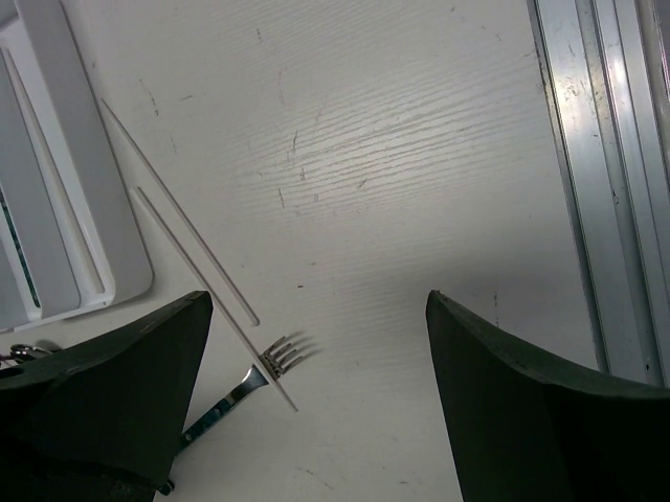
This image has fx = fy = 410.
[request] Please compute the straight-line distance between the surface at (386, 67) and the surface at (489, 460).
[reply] My estimate is 24.9 centimetres.
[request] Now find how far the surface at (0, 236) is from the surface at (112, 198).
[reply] I'd say 16.9 centimetres.
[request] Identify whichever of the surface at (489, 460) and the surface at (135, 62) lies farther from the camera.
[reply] My answer is the surface at (135, 62).
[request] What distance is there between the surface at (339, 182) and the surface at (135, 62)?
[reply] Close to 19.9 centimetres.
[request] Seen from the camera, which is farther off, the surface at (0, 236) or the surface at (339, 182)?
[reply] The surface at (0, 236) is the farther one.
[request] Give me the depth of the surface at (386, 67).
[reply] It's 27.2 centimetres away.
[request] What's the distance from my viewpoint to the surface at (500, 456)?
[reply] Roughly 8.6 centimetres from the viewpoint.
